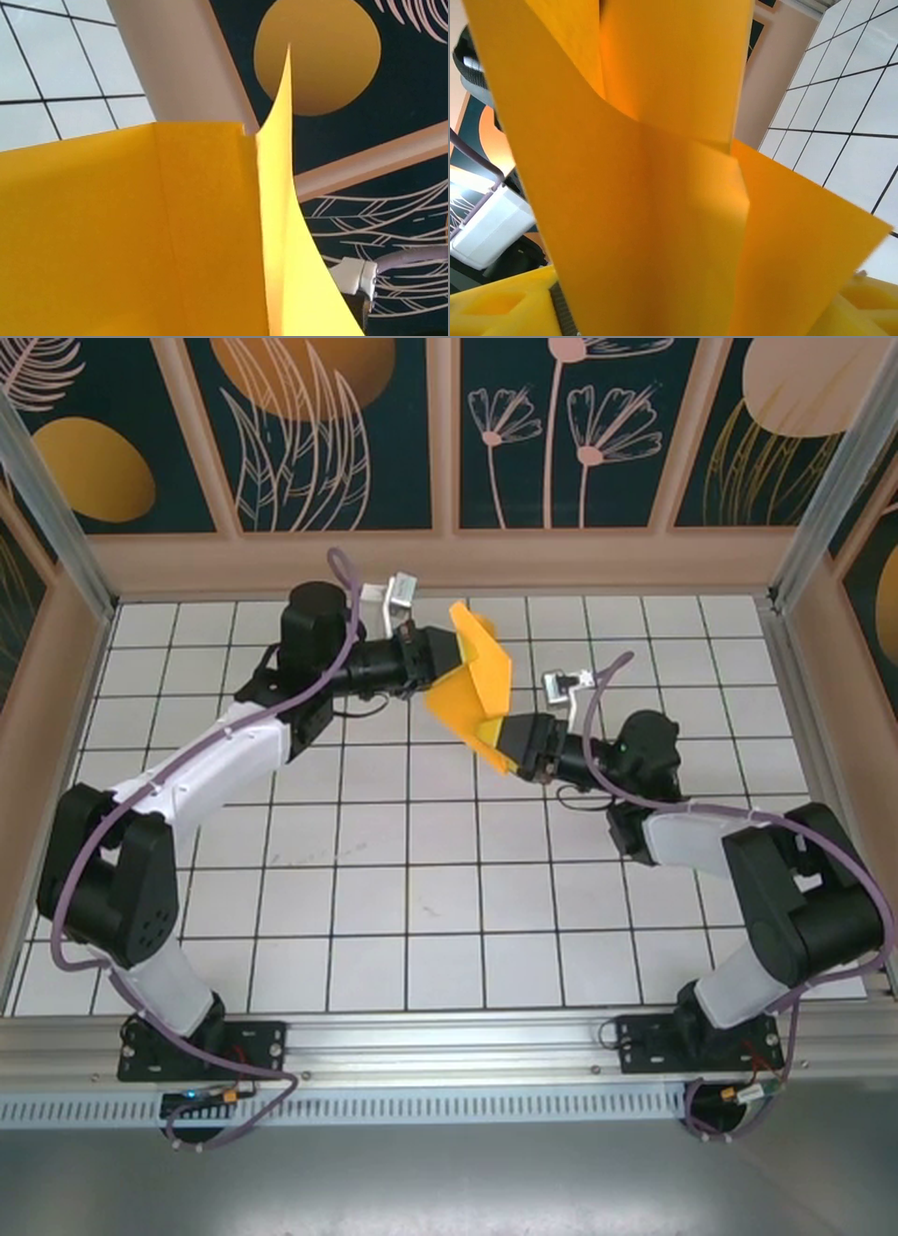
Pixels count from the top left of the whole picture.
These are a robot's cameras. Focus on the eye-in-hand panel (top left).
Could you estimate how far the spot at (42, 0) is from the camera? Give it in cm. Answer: 53.7
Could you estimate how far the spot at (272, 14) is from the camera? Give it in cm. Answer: 66.8
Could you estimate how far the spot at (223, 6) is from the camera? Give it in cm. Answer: 69.1
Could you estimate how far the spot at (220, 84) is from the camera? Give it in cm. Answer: 70.9
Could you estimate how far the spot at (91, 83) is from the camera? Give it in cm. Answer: 56.1
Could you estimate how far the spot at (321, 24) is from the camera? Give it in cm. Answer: 64.7
